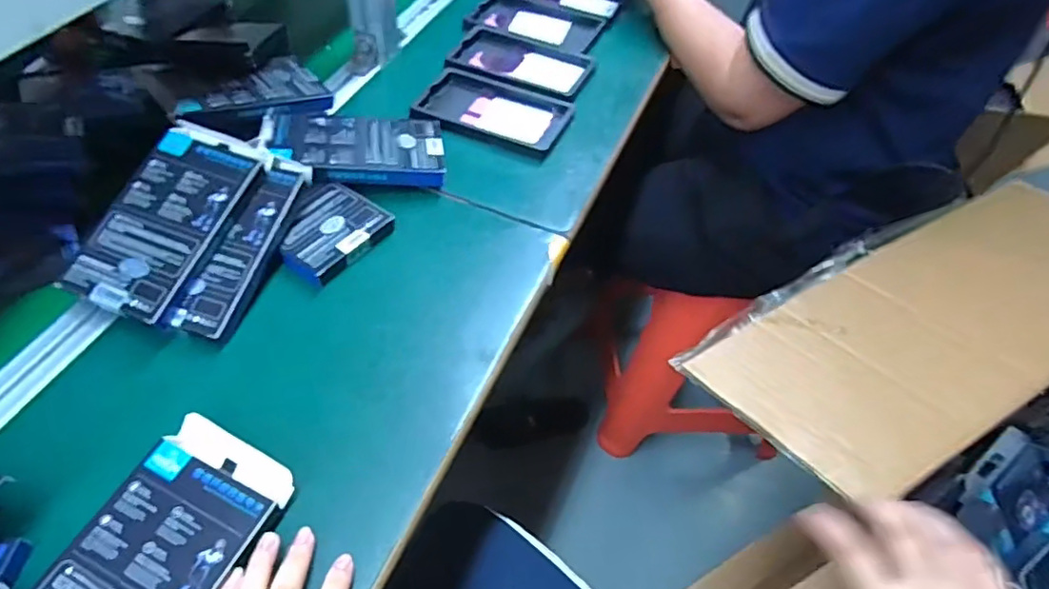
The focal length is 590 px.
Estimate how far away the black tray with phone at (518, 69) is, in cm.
69.4
